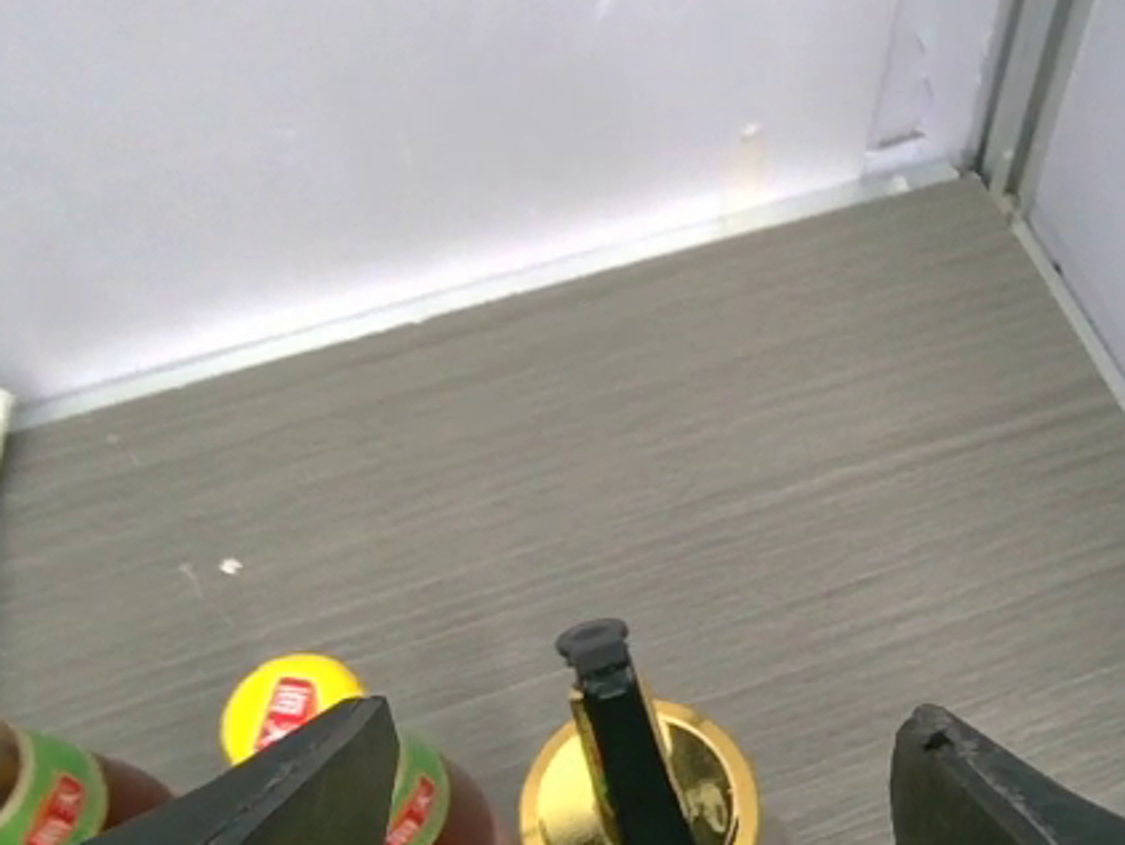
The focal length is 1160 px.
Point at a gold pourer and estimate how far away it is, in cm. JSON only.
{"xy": [641, 809], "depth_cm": 14.4}
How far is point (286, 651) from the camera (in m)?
0.47
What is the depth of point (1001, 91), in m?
0.56
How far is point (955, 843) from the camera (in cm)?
11.8
